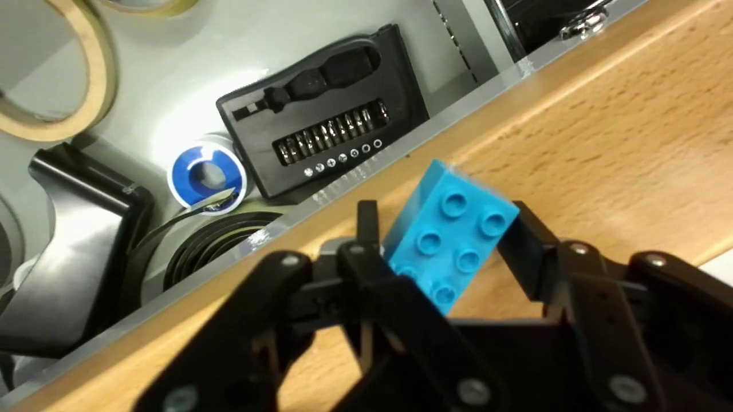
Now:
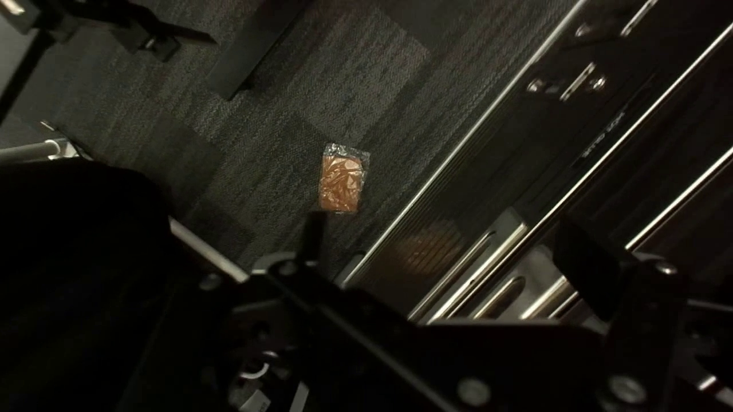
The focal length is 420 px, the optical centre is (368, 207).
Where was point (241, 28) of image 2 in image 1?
out of view
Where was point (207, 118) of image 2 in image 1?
out of view
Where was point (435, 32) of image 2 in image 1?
out of view
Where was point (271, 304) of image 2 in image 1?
on the gripper
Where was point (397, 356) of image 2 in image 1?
on the gripper
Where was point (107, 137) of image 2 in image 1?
out of view
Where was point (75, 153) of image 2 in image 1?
out of view
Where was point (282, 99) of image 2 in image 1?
out of view
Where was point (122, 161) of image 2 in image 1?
out of view
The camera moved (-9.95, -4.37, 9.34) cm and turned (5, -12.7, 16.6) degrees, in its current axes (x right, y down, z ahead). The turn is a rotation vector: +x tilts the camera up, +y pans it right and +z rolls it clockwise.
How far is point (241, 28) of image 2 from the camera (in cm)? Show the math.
In image 1: out of view, so can't triangulate
Depth ~ 102.4 cm
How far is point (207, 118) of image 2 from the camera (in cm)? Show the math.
In image 1: out of view, so can't triangulate
Depth ~ 109.4 cm
